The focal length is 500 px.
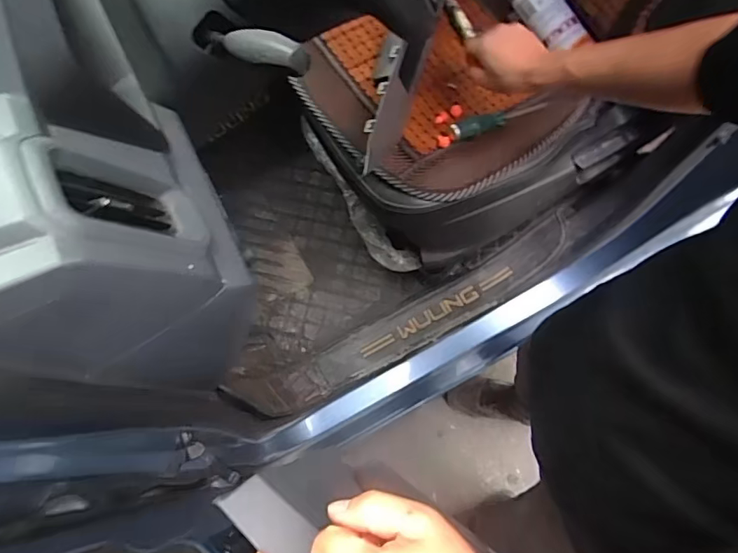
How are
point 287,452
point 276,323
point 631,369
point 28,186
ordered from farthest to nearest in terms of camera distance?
point 276,323, point 287,452, point 631,369, point 28,186

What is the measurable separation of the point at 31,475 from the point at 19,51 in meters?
0.280

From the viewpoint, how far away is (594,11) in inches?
30.91

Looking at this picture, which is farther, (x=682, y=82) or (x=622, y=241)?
(x=622, y=241)

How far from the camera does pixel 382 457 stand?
1298 millimetres

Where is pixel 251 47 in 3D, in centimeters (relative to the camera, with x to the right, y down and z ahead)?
(-9.5, -18.3, 40.3)

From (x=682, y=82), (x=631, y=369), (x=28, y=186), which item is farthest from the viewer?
(x=682, y=82)

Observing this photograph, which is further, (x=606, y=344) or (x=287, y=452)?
(x=287, y=452)

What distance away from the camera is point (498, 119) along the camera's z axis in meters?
0.741

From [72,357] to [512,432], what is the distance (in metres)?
1.191

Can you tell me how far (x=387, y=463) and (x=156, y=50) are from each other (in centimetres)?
110.4

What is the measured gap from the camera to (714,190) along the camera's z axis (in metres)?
0.774

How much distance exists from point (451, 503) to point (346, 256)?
696 millimetres

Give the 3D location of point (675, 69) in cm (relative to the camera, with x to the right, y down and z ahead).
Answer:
(30.1, -20.3, 49.4)

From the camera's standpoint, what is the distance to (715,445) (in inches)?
11.18

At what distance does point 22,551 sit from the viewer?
9.21 inches

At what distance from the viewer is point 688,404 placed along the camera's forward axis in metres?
0.303

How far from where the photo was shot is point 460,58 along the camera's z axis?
0.802m

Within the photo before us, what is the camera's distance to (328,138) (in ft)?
2.381

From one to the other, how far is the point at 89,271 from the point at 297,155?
0.831 metres

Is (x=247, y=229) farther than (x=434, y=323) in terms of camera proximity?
Yes

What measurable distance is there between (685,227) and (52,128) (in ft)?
2.936

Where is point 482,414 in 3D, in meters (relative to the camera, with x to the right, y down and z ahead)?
(0.295, 0.359, 1.313)
